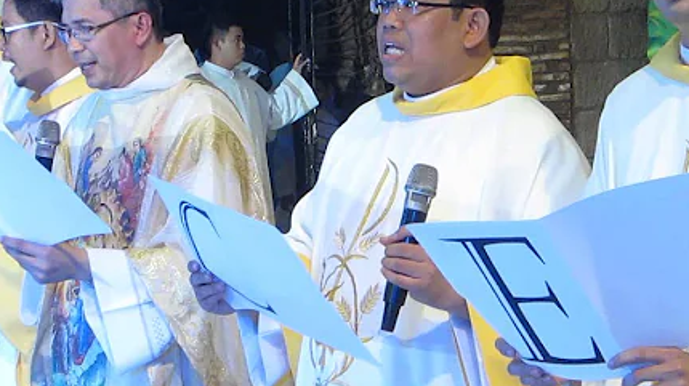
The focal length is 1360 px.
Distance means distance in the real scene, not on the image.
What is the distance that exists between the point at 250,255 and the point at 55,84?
1.71 metres

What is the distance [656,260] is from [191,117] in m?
1.54

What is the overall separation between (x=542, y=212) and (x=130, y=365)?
101 cm

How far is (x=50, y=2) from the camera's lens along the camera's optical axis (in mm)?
3628

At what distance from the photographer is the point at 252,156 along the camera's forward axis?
120 inches

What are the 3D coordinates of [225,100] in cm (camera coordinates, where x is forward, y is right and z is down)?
(312, -27, -21)

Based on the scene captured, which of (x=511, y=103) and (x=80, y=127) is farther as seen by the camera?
(x=80, y=127)

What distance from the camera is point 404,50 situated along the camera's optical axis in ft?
8.46

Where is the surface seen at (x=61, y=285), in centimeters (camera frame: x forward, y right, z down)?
(318, -67, 22)

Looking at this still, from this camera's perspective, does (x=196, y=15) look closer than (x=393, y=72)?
No

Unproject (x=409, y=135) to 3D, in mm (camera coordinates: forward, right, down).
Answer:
(2588, 122, -109)

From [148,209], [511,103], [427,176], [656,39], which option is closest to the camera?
[427,176]

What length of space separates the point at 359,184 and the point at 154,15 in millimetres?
867

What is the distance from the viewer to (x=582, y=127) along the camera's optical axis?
8.84m

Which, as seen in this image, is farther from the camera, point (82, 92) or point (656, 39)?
point (656, 39)

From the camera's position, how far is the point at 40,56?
367 centimetres

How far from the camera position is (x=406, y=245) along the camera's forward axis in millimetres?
2184

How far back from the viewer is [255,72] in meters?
8.54

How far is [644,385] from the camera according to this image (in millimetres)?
2140

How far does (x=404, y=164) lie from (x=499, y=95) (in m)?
0.22

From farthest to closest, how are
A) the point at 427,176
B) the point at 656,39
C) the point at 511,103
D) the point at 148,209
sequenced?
the point at 656,39 > the point at 148,209 > the point at 511,103 > the point at 427,176

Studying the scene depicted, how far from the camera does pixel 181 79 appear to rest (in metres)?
3.18

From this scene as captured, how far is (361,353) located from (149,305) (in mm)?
964
